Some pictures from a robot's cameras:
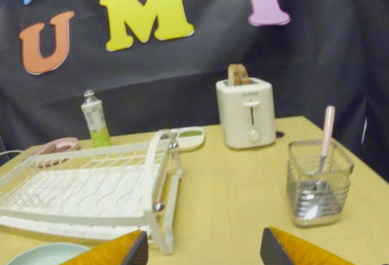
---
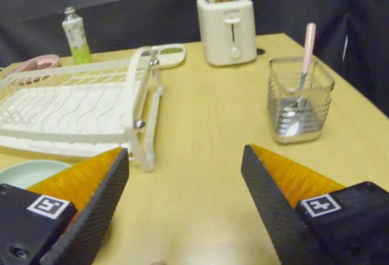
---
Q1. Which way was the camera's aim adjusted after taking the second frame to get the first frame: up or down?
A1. Up

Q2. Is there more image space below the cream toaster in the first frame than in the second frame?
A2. No

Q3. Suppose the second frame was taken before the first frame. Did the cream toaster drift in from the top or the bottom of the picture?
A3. The top

